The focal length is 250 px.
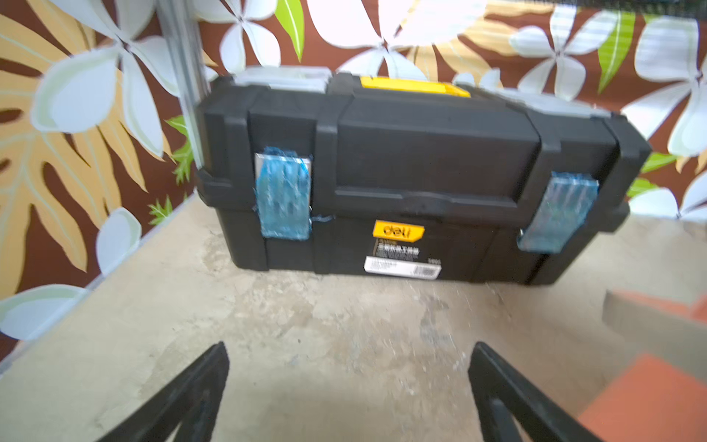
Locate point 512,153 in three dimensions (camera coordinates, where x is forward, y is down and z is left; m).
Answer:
(0.207, -0.050, -0.135)

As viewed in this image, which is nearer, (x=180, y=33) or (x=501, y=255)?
(x=501, y=255)

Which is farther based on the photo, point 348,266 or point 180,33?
point 180,33

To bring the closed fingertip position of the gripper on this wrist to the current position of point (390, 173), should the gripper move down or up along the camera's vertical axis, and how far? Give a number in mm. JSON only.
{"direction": "up", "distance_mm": 86}

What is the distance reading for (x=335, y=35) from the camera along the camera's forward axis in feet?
1.302

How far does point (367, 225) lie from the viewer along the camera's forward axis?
243mm

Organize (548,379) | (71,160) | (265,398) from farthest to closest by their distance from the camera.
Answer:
(71,160), (548,379), (265,398)

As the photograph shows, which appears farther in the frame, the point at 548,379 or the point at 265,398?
the point at 548,379

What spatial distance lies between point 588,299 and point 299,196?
1.177 feet

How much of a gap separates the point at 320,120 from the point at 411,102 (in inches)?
3.09

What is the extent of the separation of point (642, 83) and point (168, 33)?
76.4 cm

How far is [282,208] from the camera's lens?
0.216m

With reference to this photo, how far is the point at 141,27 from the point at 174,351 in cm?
39.9

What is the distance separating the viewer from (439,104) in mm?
213

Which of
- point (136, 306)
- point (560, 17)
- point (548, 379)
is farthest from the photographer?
point (560, 17)

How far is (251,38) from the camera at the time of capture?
0.405 m

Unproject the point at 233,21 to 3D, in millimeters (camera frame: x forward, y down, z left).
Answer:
(395, -293, 188)

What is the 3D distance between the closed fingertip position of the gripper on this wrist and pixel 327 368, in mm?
136

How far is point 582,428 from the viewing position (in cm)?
5.9

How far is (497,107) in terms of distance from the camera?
0.742 ft

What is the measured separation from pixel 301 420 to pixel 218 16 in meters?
0.517

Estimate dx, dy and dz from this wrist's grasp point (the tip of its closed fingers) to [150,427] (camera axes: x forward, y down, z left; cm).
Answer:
(-3.6, -0.3, 4.9)

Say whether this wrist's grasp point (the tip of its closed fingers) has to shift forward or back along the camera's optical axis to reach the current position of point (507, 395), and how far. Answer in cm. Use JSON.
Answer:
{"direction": "back", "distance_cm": 2.2}

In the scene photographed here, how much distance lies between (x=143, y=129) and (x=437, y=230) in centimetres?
42.2

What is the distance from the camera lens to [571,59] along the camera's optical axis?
0.394 m

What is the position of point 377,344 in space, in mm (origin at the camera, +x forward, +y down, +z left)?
(231, 111, -25)

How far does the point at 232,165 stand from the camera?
202mm
